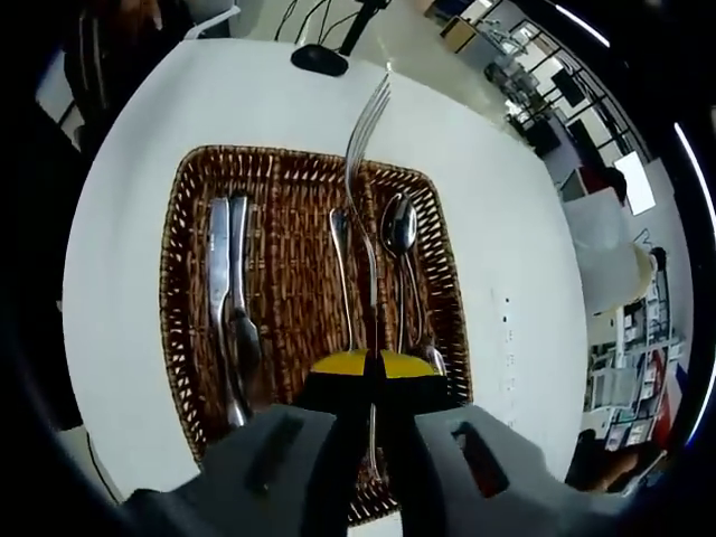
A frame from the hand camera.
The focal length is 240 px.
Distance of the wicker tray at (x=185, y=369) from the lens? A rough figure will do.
About 5 inches.
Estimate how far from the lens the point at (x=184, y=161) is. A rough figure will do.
About 5 inches.
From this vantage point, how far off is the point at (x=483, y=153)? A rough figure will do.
About 17 inches.
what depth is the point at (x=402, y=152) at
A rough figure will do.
About 12 inches.
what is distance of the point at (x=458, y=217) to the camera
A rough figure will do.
About 13 inches.
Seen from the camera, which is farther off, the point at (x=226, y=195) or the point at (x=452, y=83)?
The point at (x=452, y=83).
